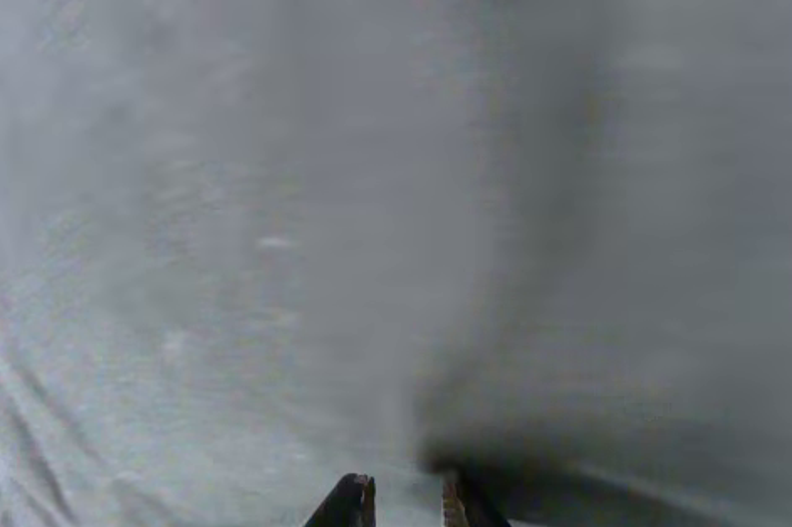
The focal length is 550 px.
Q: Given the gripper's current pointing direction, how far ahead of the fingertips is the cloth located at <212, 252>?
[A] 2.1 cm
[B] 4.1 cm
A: B
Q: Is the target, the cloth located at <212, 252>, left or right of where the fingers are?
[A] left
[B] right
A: A
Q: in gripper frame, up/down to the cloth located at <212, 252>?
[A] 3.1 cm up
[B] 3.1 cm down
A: A
